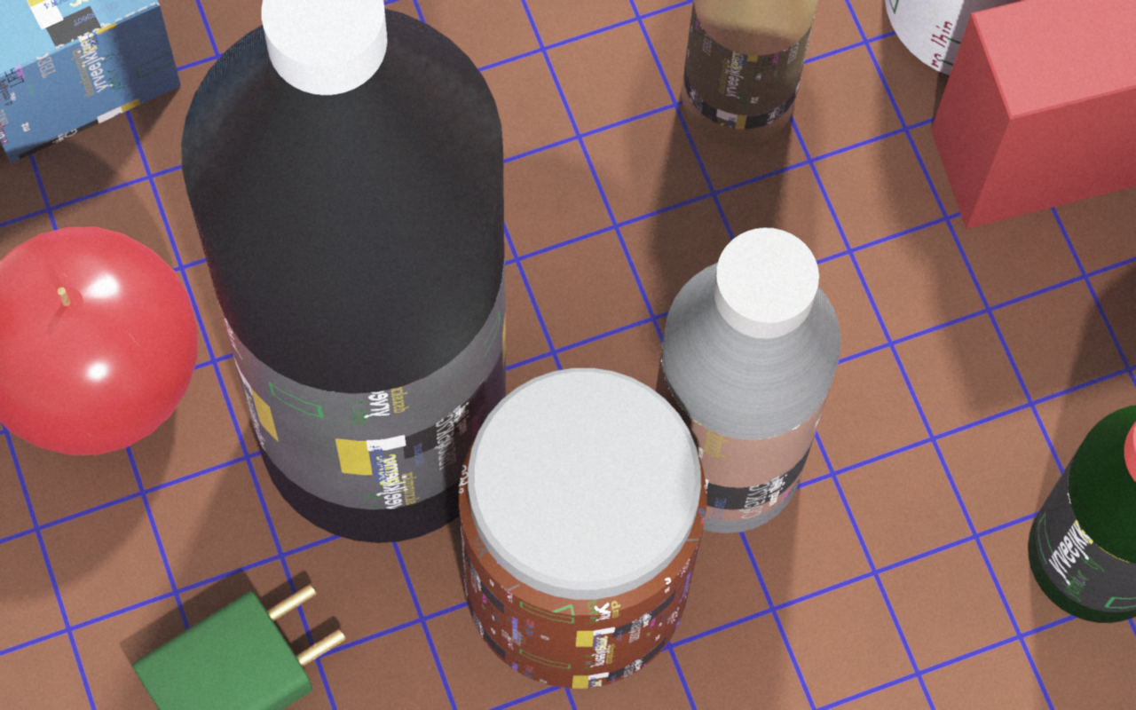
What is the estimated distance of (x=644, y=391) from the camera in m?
0.82

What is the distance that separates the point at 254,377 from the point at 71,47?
0.18 m

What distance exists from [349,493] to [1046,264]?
0.905 ft

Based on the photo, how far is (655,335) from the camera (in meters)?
0.95

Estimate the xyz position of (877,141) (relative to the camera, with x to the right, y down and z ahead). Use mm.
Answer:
(115, -79, 984)

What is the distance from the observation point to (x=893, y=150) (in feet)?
3.22

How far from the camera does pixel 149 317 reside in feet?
2.90

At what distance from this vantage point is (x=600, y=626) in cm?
82.6

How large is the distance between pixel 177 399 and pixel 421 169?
0.800ft

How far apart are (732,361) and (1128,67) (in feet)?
0.63

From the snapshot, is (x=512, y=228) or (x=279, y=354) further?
(x=512, y=228)

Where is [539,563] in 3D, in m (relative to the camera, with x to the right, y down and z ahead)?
(-0.009, 0.063, 0.797)

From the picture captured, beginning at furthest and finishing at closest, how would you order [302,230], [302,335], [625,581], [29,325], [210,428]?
[210,428] > [29,325] > [625,581] > [302,335] > [302,230]

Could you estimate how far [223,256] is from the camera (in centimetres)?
71.8

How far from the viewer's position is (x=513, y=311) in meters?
0.96

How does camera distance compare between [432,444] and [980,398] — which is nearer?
[432,444]

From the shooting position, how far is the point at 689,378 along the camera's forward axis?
0.82 m

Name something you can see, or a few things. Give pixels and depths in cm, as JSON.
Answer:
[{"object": "jar", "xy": [580, 526], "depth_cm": 80.2}]
